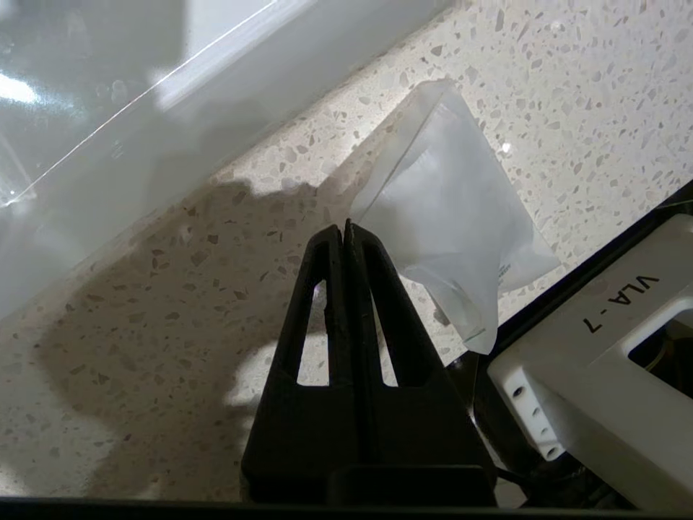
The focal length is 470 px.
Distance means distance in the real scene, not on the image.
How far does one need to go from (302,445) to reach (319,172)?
9.9cm

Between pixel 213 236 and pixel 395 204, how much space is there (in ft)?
0.195

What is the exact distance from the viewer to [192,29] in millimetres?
234

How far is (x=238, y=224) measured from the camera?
148 millimetres

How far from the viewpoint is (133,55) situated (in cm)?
22.7

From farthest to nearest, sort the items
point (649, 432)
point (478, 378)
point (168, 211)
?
point (478, 378)
point (649, 432)
point (168, 211)

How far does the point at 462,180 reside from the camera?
0.162m

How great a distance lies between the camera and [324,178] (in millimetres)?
155

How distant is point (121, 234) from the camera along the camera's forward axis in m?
0.134

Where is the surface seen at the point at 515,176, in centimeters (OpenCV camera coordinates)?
(6.4, -3.2, 18.7)

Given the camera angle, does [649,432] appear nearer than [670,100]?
No

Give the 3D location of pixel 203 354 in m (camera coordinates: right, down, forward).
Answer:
(-0.051, 0.033, 0.160)

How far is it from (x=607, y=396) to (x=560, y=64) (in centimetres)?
21.4

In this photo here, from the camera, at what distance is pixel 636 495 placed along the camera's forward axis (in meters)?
0.318

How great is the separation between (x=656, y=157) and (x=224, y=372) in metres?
0.200

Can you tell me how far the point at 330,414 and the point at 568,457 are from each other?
1.355ft

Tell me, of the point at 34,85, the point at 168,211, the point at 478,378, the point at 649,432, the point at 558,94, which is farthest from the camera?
the point at 478,378

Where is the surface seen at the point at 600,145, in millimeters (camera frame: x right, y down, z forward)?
(101, -46, 197)

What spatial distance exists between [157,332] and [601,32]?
7.49 inches

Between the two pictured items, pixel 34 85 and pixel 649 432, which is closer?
pixel 34 85

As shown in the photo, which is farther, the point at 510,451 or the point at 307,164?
the point at 510,451

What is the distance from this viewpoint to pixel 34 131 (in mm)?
217

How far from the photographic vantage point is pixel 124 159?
23.2 centimetres
